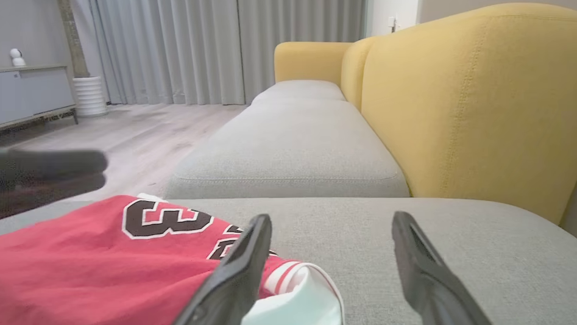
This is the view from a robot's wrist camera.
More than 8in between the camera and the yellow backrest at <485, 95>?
yes
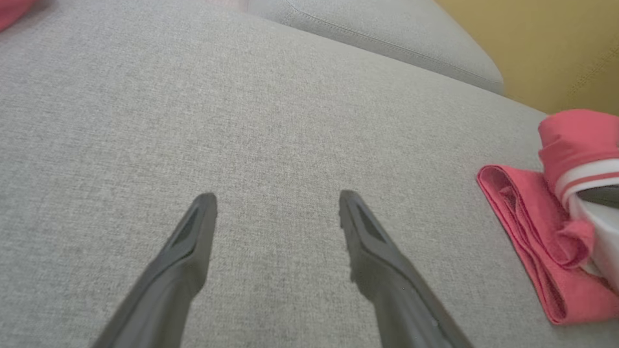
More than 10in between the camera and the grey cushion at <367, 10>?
yes
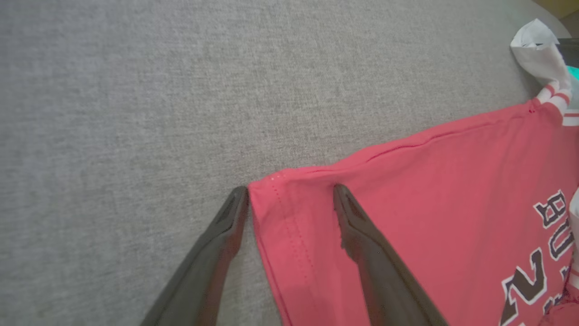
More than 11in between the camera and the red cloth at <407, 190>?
no
